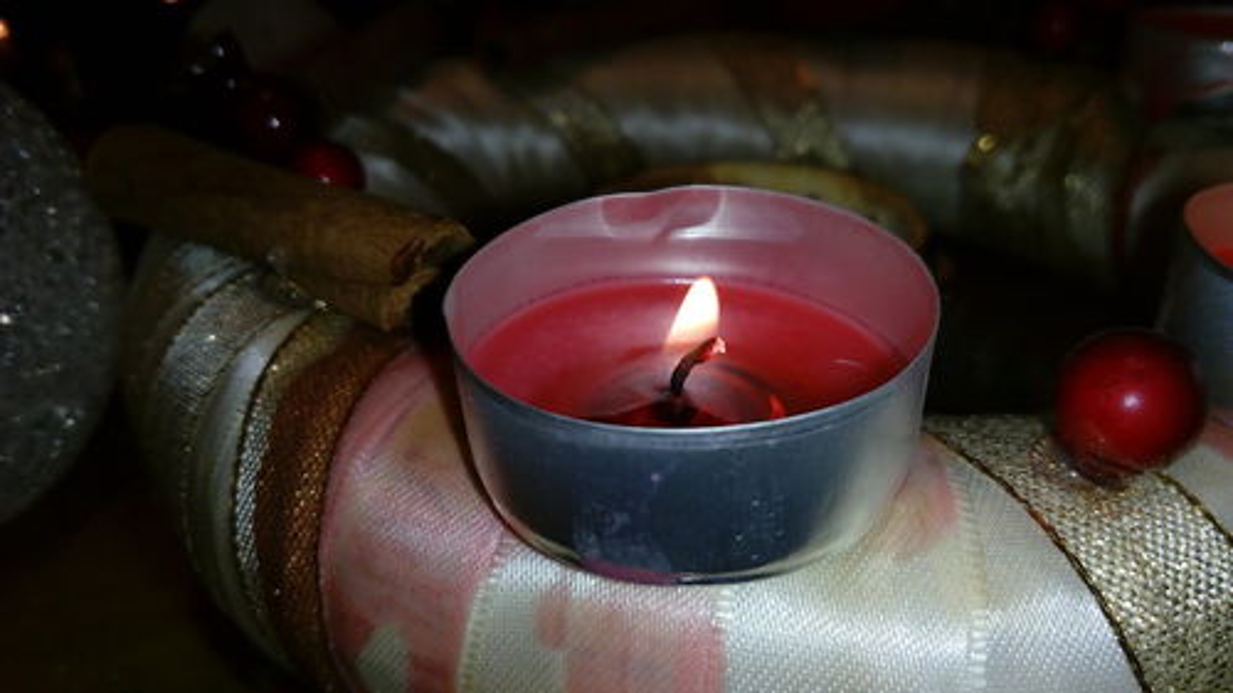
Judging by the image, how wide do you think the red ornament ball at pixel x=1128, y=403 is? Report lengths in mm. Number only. 13
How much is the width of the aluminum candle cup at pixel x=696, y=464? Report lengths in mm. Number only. 38
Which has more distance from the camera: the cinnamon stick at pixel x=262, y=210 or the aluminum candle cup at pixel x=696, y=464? cinnamon stick
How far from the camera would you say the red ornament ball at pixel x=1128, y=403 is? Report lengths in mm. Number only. 169
